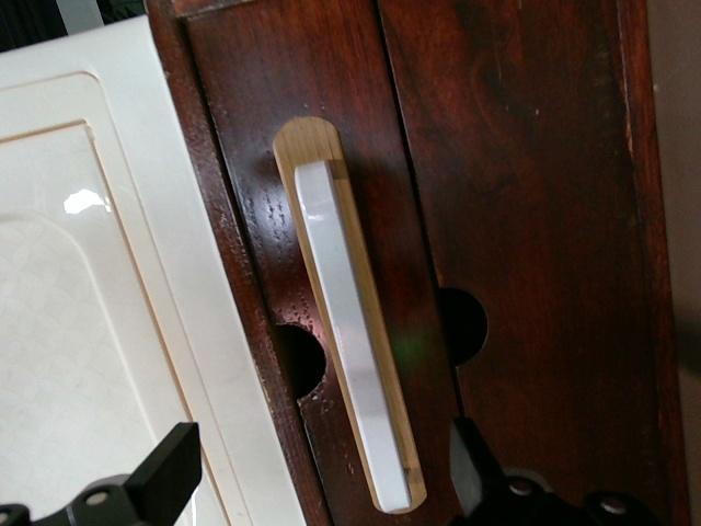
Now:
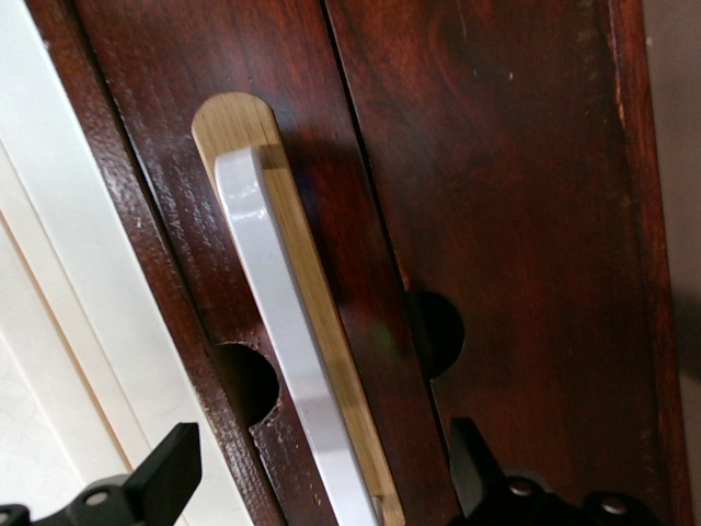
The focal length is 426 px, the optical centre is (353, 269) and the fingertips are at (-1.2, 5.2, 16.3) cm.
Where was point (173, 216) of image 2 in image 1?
[250, 214]
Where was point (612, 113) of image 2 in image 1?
[622, 146]
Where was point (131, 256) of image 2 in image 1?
[213, 246]
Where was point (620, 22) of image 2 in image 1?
[631, 71]
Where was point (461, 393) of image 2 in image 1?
[482, 381]
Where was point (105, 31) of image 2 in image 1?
[211, 65]
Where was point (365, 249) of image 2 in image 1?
[406, 250]
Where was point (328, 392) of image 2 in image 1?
[373, 365]
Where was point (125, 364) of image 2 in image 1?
[199, 336]
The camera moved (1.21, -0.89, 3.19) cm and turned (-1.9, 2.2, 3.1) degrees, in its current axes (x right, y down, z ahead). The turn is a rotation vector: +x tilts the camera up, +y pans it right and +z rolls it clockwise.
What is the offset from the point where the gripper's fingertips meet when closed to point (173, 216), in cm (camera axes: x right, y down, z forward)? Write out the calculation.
In image 1: (250, 214)
Lens distortion: small
With the camera's turn undone = (250, 214) rotated by (1.9, -2.2, -3.1) degrees = (229, 205)
Disparity in x = 229 - 173 = 56 px
Pixels from centre = 229 - 353 = -124 px
Depth = (focal length * move right - pixels from centre * move ahead) / disparity = (426 * 1.21 - (-124) * 3.19) / 56 = (515.46 - (-395.56)) / 56 = 911.02 / 56 = 16.3 cm
Right of the camera = (x - centre x) * depth / focal length = (173 - 353) * 16.3 / 426 = -6.9 cm
Down from the camera = (y - centre y) * depth / focal length = (216 - 269) * 16.3 / 426 = -2.0 cm
From the fingertips = (right, down, depth) - fingertips = (-6.9, -2.0, 16.3) - (-1.2, 5.2, 16.3) = (-5.7, -7.2, 0.0) cm
Is that point where the fingertips would close? no
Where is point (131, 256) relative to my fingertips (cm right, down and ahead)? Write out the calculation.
In image 1: (213, 246)
Lens distortion: small
With the camera's turn undone = (213, 246) rotated by (1.9, -2.2, -3.1) degrees = (193, 240)
Disparity in x = 193 - 131 = 62 px
Pixels from centre = 193 - 353 = -160 px
Depth = (focal length * move right - pixels from centre * move ahead) / disparity = (426 * 1.21 - (-160) * 3.19) / 62 = (515.46 - (-510.4)) / 62 = 1025.86 / 62 = 16.5 cm
Right of the camera = (x - centre x) * depth / focal length = (131 - 353) * 16.5 / 426 = -8.6 cm
Down from the camera = (y - centre y) * depth / focal length = (256 - 269) * 16.5 / 426 = -0.5 cm
From the fingertips = (right, down, depth) - fingertips = (-8.6, -0.5, 16.5) - (-1.2, 5.2, 16.3) = (-7.4, -5.7, 0.2) cm
Is that point where the fingertips would close? no
